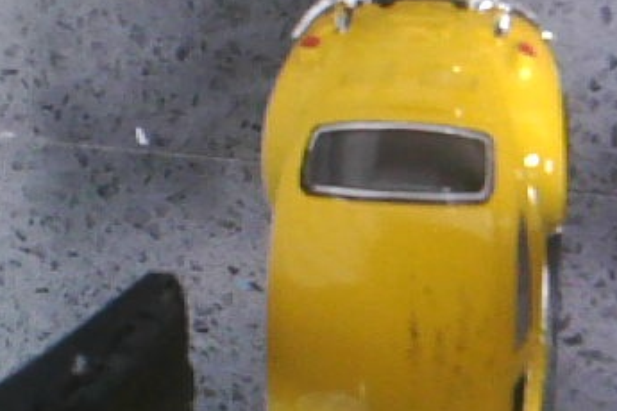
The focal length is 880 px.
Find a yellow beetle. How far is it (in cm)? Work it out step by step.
Pixel: (415, 159)
Endpoints: (269, 285), (553, 285)
Apparent span = 553 - 269 = 284 px
Actual span: about 4.1 cm
Depth = focal length * actual span / apparent span = 880 * 4.1 / 284 = 12.7 cm
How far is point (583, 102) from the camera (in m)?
0.143
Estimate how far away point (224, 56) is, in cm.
15.1
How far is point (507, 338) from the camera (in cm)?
11.5
